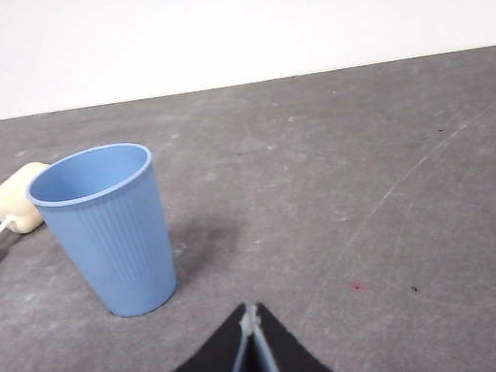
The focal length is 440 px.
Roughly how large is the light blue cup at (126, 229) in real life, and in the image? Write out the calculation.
Physical size ≈ 12.2 cm
Endpoints: (74, 153), (171, 293)
Apparent size = √((171 - 74)² + (293 - 153)²) = 170 px
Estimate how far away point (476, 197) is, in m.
0.352
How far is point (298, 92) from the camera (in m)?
0.643
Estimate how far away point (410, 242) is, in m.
0.324
